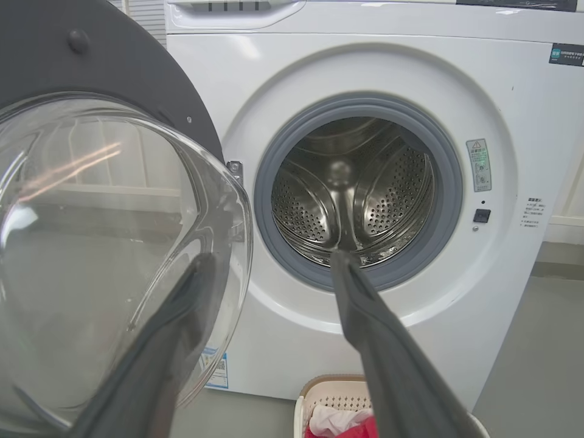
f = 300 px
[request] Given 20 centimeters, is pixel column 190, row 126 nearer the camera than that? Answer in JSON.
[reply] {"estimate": false}
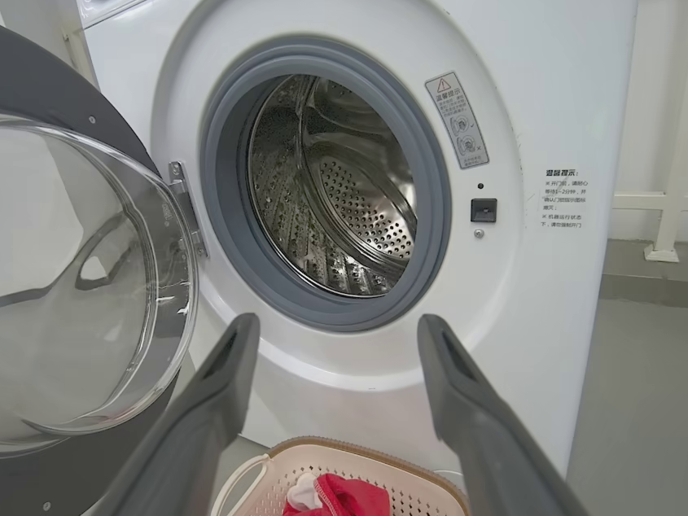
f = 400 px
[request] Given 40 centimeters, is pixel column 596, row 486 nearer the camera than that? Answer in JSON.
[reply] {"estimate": false}
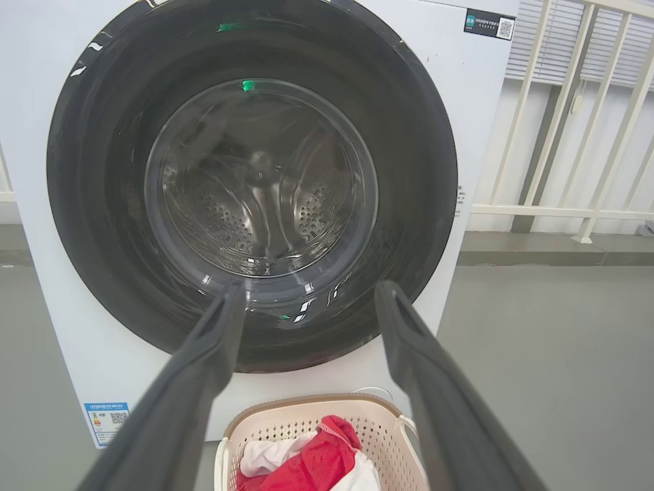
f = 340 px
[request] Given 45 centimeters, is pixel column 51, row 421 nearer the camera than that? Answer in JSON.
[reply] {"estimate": false}
